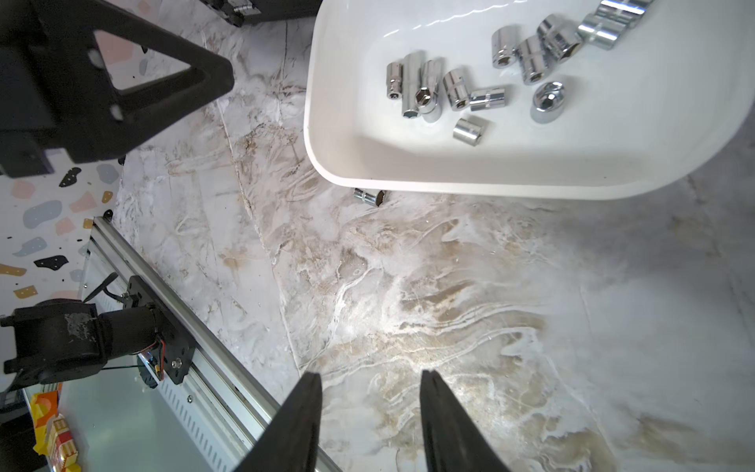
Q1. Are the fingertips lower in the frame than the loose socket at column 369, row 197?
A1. Yes.

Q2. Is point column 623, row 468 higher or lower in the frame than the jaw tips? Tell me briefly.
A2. In the frame, point column 623, row 468 appears lower than the jaw tips.

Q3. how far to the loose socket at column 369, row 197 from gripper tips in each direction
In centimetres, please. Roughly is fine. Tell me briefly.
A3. Should be 0 centimetres left, 1 centimetre up and 17 centimetres forward.

